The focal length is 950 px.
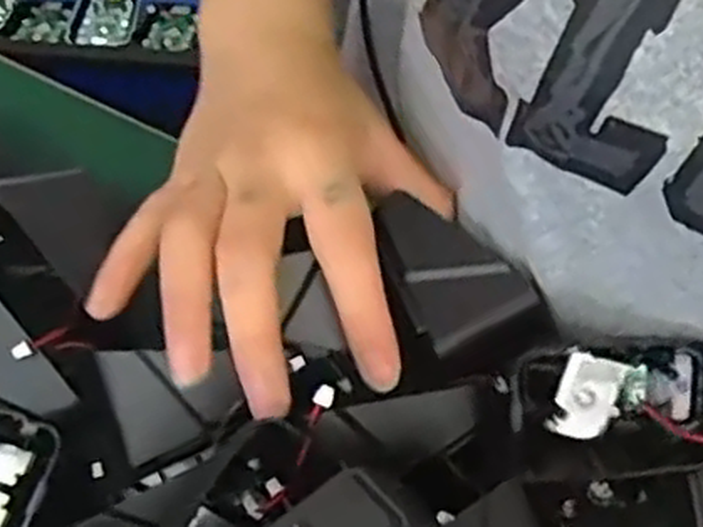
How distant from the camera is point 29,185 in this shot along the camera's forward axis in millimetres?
329

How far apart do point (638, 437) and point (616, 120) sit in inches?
5.17

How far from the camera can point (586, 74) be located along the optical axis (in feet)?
0.72

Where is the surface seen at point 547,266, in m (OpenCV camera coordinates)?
(0.062, 0.001, 0.303)

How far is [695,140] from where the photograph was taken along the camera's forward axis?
219 mm

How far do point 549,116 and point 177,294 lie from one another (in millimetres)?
124

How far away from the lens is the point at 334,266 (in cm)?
30.5

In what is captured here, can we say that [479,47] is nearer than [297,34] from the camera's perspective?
Yes

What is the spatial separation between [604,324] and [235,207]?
0.13m

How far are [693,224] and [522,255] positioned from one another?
0.240 feet

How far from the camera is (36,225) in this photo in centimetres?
32.1

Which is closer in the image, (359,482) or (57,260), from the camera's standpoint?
(359,482)

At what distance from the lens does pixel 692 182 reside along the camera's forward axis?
23.0cm

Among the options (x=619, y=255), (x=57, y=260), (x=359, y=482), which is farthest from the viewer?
(x=57, y=260)

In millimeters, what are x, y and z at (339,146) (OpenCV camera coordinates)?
(-4, -40, 324)

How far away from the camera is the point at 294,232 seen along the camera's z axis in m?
0.32

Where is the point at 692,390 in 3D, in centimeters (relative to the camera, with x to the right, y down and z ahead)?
(11.2, 4.2, 31.4)

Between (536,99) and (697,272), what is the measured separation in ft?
0.24

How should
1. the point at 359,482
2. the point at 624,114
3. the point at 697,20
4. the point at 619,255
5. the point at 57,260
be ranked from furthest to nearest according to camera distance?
the point at 57,260 → the point at 619,255 → the point at 359,482 → the point at 624,114 → the point at 697,20

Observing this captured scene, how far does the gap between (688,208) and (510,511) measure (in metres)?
0.09

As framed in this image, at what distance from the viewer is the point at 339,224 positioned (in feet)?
1.00

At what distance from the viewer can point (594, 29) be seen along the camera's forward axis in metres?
0.21

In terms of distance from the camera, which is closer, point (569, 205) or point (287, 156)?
point (569, 205)
